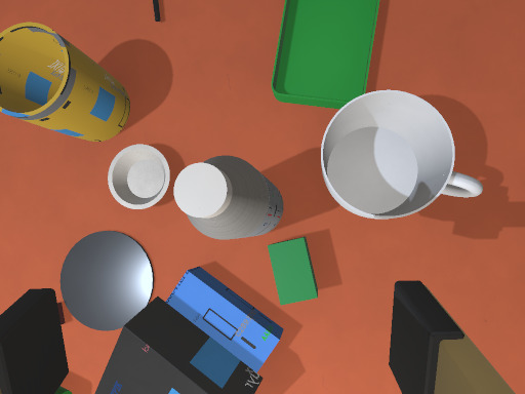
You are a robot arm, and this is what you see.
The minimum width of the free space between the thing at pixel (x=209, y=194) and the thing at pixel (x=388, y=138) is 4.1cm.
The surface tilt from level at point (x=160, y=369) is 29 deg.
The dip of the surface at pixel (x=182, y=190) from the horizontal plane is 0 deg.
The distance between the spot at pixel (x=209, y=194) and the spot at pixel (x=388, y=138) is 22.4cm.
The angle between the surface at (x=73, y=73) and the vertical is 1 deg.
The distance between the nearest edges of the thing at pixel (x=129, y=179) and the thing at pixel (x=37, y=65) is 2.6cm.
